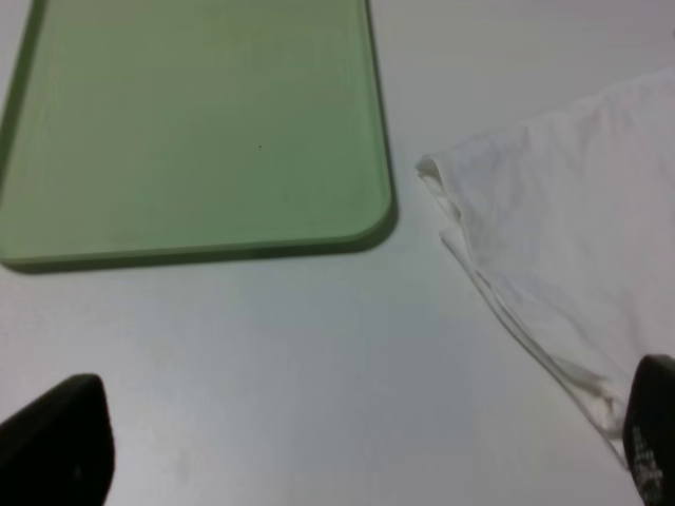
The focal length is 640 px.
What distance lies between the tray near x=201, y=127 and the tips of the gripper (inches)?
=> 14.5 inches.
